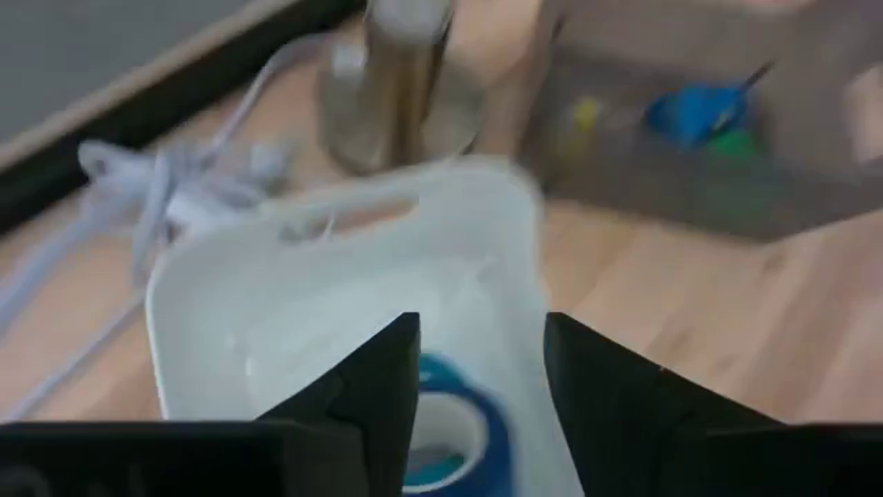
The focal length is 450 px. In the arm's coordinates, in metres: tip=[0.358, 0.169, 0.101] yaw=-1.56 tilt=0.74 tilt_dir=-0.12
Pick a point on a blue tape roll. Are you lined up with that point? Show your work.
Blue tape roll: pixel (471, 474)
Going straight down, the gripper lands at: (447, 372)
Error right in the picture ≈ 0.008 m
Error up in the picture ≈ -0.037 m
Picture right, in the arm's axes = (cos(yaw), sin(yaw)) = (cos(-1.56), sin(-1.56)) = (0.011, -1.000)
Picture up, in the arm's axes = (-sin(yaw), cos(yaw)) = (1.000, 0.011)
Move = error right * picture right + error up * picture up = 0.008 * (0.011, -1.000) + (-0.037) * (1.000, 0.011) = (-0.037, -0.008) m
Goal = tip + move = (0.358, 0.169) + (-0.037, -0.008) = (0.321, 0.161) m
Distance to move = sqrt((-0.037)^2 + (-0.008)^2) = 0.038 m
Lined up (within 0.02 m)? 0.038 >= 0.02, so no
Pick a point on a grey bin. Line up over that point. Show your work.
Grey bin: pixel (621, 49)
Going straight down, the gripper lands at: (447, 372)
Error right in the picture ≈ 0.122 m
Error up in the picture ≈ 0.216 m
Picture right, in the arm's axes = (cos(yaw), sin(yaw)) = (cos(-1.56), sin(-1.56)) = (0.011, -1.000)
Picture up, in the arm's axes = (-sin(yaw), cos(yaw)) = (1.000, 0.011)
Move = error right * picture right + error up * picture up = 0.122 * (0.011, -1.000) + 0.216 * (1.000, 0.011) = (0.217, -0.120) m
Goal = tip + move = (0.358, 0.169) + (0.217, -0.120) = (0.575, 0.049) m
Distance to move = sqrt(0.217^2 + (-0.120)^2) = 0.248 m
Lined up to begin with (within 0.02 m)? 0.248 >= 0.02, so no
